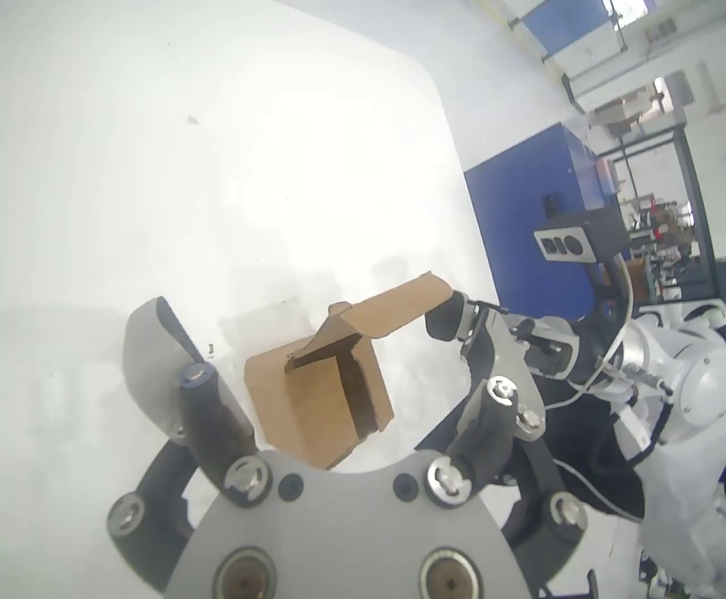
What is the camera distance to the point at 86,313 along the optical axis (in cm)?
18.1

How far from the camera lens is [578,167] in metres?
0.543

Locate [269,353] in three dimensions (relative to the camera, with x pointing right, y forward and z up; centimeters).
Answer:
(-7.2, 23.5, -4.7)

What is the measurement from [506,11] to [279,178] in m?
5.025

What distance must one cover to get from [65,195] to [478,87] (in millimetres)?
3259

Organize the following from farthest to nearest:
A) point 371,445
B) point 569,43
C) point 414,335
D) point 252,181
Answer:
point 569,43, point 414,335, point 371,445, point 252,181

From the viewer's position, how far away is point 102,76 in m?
0.202

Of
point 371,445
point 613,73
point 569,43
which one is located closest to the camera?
point 371,445

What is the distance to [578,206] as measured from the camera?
1.700 feet

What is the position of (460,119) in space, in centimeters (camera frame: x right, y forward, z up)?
(85.5, 208.3, 141.4)

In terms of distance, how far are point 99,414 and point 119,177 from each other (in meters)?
0.178

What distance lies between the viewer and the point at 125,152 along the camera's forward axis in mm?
208

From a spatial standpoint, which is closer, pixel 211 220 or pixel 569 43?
pixel 211 220

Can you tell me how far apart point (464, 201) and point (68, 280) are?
0.563 m

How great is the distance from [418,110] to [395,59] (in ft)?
0.305

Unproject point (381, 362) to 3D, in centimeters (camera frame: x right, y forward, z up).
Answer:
(3.6, 33.6, -7.8)

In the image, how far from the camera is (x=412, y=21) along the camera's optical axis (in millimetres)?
1929

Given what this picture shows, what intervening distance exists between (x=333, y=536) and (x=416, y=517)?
17 mm

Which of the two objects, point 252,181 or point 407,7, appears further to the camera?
point 407,7

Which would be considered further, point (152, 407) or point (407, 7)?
point (407, 7)

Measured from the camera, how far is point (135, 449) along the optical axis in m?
0.185

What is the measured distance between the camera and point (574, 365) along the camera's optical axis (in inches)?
9.10

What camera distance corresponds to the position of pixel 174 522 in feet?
0.203
